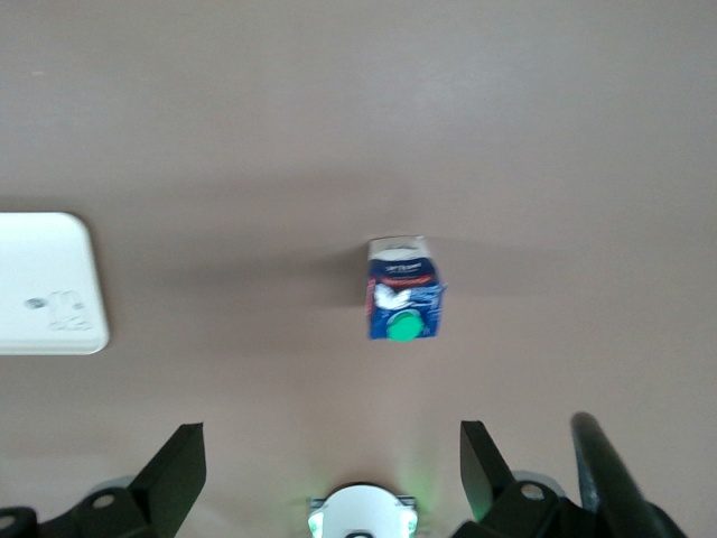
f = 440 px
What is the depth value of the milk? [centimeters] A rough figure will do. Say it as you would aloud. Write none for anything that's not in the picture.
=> Forty-three centimetres
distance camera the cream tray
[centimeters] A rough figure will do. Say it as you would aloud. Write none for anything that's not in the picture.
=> Sixty-four centimetres
